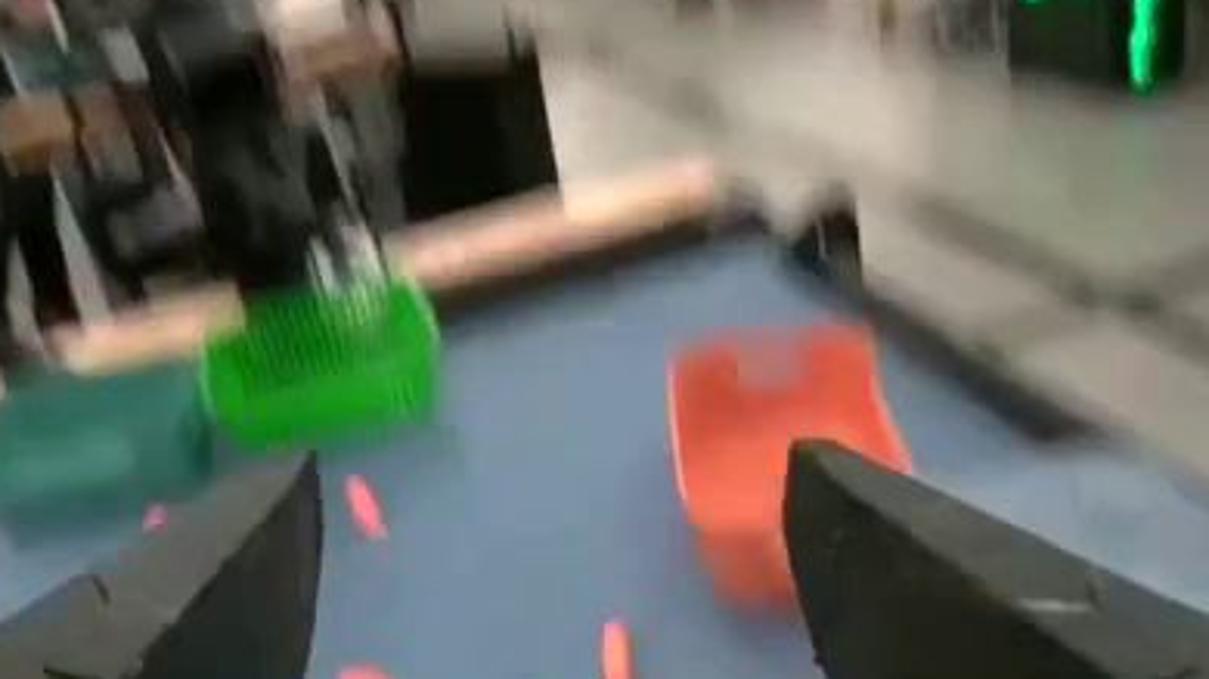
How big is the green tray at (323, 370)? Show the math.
Physical span ≈ 15.3 cm
Edges: (201, 377), (439, 355)
Apparent span = √((439 - 201)² + (377 - 355)²) = 239 px
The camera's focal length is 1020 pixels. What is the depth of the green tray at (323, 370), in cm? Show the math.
Depth = focal length · physical span / apparent span = 1020 · 15.3 / 239 = 65.3 cm
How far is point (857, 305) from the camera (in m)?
0.649
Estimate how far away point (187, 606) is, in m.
0.070
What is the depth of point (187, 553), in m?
0.079
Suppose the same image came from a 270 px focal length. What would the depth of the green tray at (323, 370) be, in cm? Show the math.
Depth = focal length · physical span / apparent span = 270 · 15.3 / 239 = 17.3 cm
